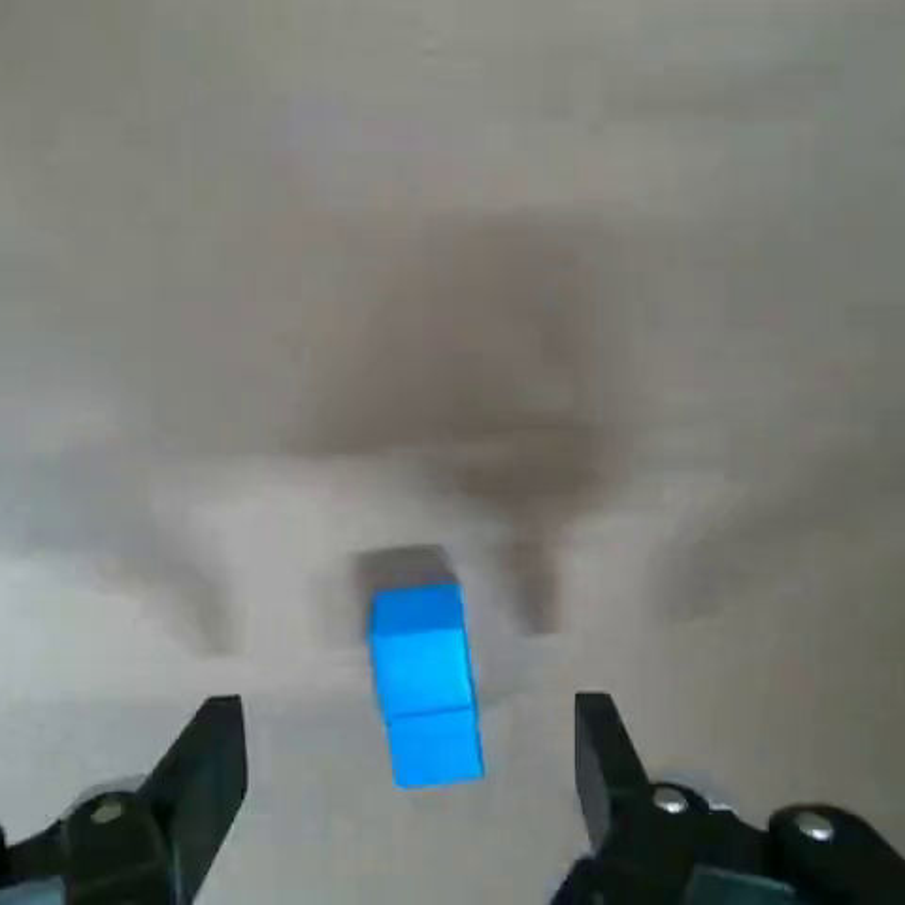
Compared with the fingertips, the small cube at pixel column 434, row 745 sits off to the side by 0.4 cm right.
